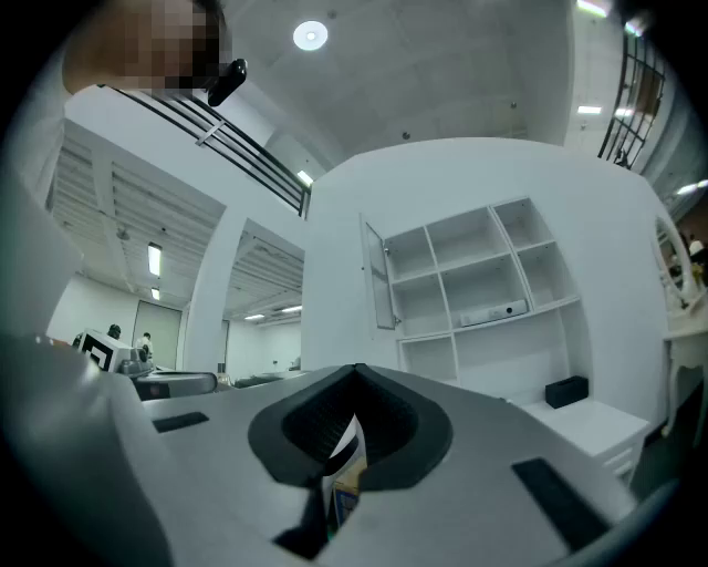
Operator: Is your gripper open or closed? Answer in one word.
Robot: Closed
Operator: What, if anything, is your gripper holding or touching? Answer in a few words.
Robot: A thin, colourful, printed item with white
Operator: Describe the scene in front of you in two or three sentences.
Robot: The view is a wide fisheye image of a bright indoor space with white walls, ceiling lights and an upper level with dark railings. A white shelving unit with open compartments and one open door stands against the wall, above a white desk with a black box on it. Part of a person is at the upper left with the face blurred, and white dressing-table-style furniture with a mirror is at the right edge.
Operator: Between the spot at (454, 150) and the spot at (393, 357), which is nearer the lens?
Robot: The spot at (393, 357).
